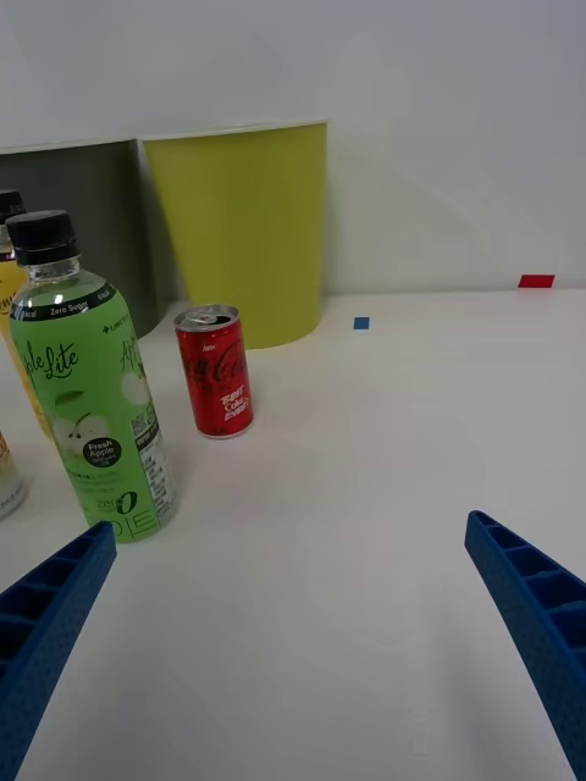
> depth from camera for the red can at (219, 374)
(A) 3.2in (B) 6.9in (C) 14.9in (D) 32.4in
C
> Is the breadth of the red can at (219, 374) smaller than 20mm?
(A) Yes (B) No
B
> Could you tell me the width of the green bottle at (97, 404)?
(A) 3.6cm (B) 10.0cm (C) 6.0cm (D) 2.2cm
C
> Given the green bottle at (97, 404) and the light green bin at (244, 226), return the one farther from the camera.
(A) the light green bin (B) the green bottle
A
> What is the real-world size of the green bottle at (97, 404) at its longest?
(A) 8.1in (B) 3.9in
A
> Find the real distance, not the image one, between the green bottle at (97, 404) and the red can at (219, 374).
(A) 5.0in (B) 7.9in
A
